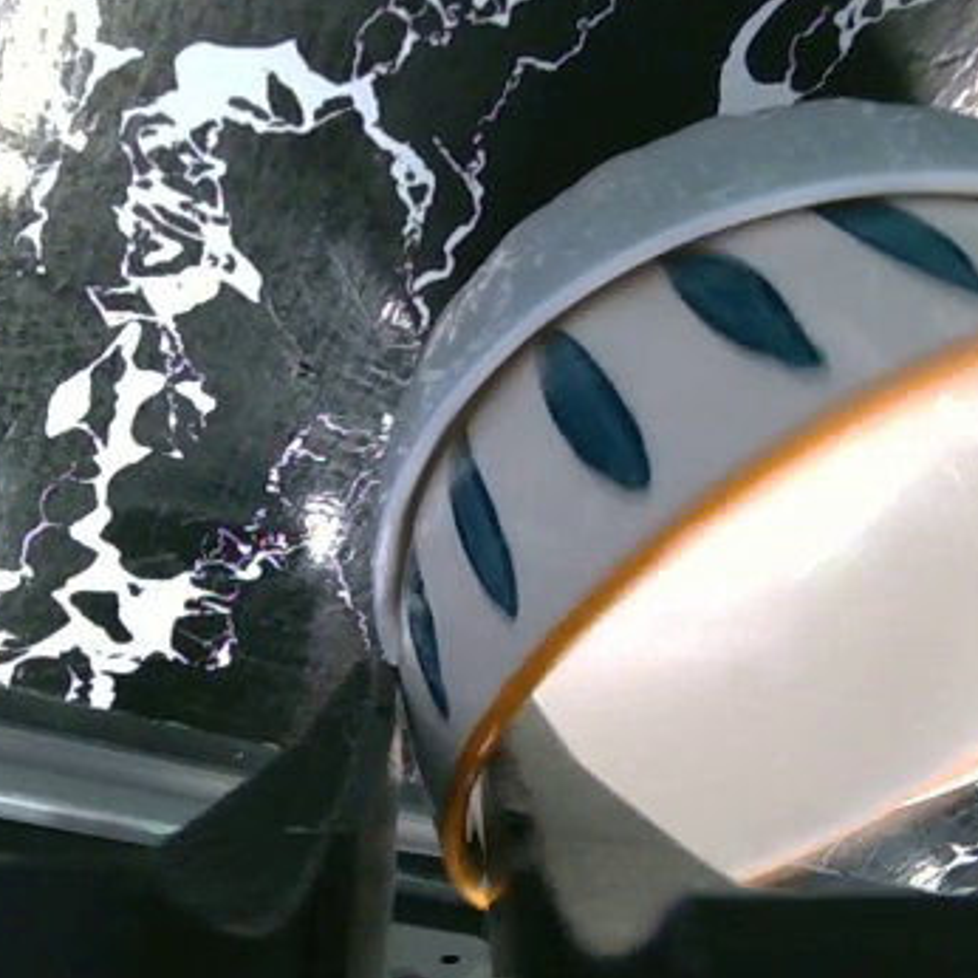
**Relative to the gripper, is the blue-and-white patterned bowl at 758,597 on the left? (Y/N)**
N

